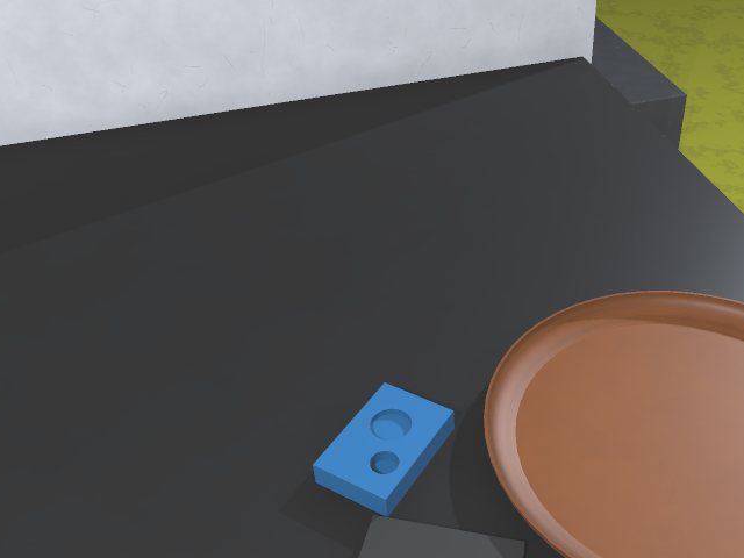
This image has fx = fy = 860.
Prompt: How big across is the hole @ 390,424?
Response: 1.1 inches.

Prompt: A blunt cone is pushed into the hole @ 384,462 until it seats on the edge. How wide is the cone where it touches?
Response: 0.7 inches.

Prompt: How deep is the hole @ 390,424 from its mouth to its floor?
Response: 0.2 inches.

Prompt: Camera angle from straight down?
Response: 52 degrees.

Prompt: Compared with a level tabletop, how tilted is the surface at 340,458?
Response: 0 degrees.

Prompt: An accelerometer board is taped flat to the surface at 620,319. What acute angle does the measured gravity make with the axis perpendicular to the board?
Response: 22 degrees.

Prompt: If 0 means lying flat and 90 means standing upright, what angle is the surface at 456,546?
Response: 0 degrees.

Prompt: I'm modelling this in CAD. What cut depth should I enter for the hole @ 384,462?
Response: 0.3 inches.

